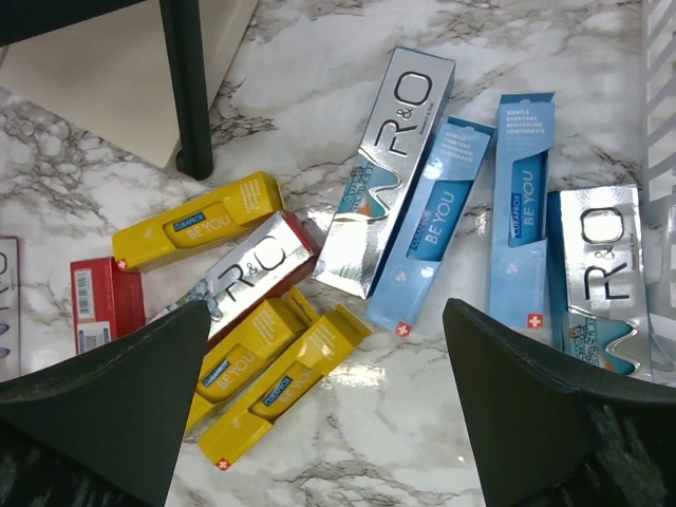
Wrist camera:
### The red box at (109, 311) lands on which side, right or left, if the image is flipped side-to-side? Return JSON.
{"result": "right"}

### Cropping away the half of the image with the light blue cardboard toothpaste box at (461, 143), which half would be kept, left or right? Return JSON.
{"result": "left"}

### Suppose two grippers wait at opposite side edges of the image. Which one, right or left, has the longer reach to the light blue cardboard toothpaste box at (461, 143)? Return JSON.
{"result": "left"}

